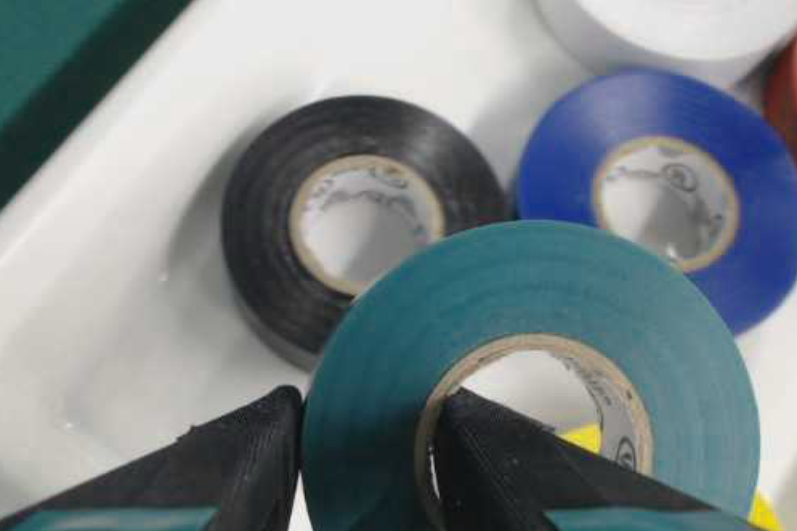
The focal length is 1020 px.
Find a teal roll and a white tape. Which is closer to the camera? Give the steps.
Teal roll: at (369, 520), depth ~ 14.4 cm
White tape: at (711, 39), depth ~ 27.0 cm
Comparison: 14.4 < 27.0
Closer to the camera: teal roll
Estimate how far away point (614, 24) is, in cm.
26.8
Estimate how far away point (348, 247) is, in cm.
26.5
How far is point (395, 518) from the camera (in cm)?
14.4
